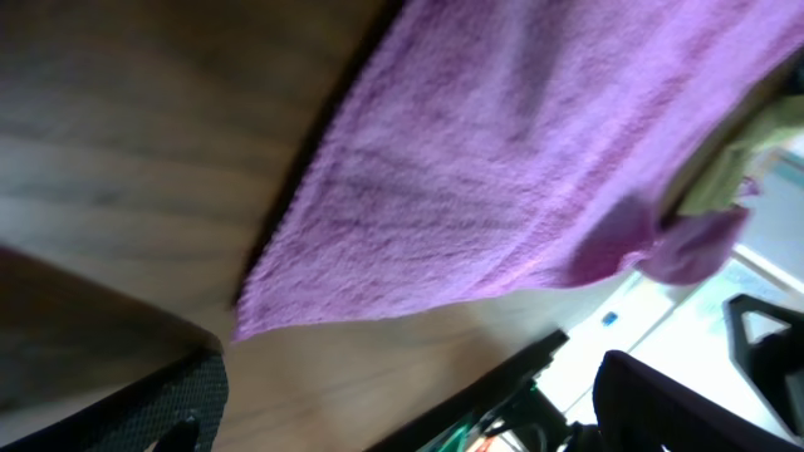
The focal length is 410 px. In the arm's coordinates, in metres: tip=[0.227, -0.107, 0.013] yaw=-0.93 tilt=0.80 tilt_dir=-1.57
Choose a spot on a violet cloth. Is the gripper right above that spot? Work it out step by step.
Violet cloth: pixel (532, 107)
Where the gripper would land: (337, 291)
Offset right in the image: about 0.067 m
Offset up in the image: about 0.030 m
Image right, in the arm's axes = (cos(yaw), sin(yaw)) = (cos(-0.93), sin(-0.93)) = (0.598, -0.802)
Image up, in the arm's axes = (-sin(yaw), cos(yaw)) = (0.802, 0.598)
Move = offset right * image right + offset up * image up = 0.067 * (0.598, -0.802) + 0.030 * (0.802, 0.598) = (0.064, -0.036) m
Goal = tip + move = (0.227, -0.107) + (0.064, -0.036) = (0.291, -0.143) m
Length of the move = sqrt(0.064^2 + (-0.036)^2) = 0.073 m
Lined up (within 0.02 m)? 0.073 >= 0.02, so no
